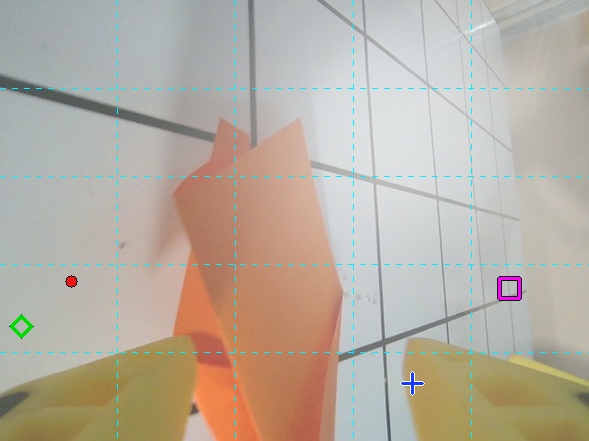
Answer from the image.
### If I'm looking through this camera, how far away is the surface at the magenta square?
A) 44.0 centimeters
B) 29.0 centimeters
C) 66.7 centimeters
A

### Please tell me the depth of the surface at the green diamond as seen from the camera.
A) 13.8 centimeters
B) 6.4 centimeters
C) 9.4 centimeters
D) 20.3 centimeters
C

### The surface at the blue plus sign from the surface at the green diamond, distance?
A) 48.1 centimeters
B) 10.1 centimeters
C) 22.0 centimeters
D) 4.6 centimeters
B

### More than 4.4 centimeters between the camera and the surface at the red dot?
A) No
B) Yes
B

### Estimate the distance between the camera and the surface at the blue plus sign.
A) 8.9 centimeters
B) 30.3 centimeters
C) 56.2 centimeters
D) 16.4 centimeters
A

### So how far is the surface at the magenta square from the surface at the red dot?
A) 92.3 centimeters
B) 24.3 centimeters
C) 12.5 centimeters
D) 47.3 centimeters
D

